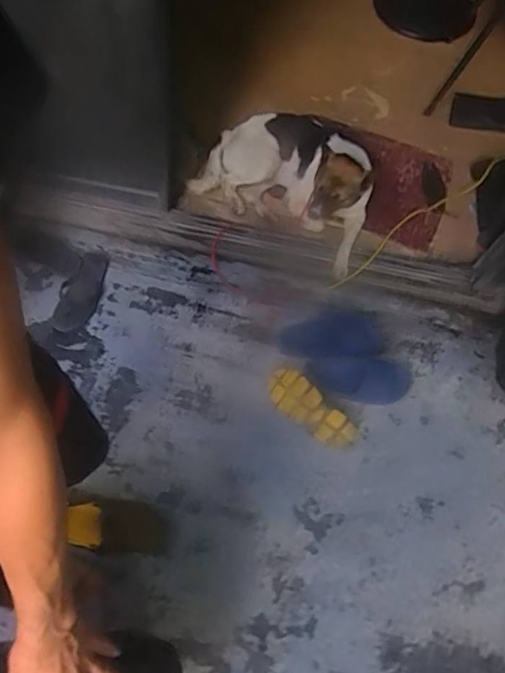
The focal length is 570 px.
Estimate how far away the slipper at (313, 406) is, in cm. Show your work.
Edge pixels: (273, 372), (349, 445)
True size across the view ≈ 28.0 cm
Size in the image = √((349 − 273)² + (445 − 372)²) = 105 px
Distance = focal length × true size / size in the image = 570 × 28.0 / 105 = 152.0 cm
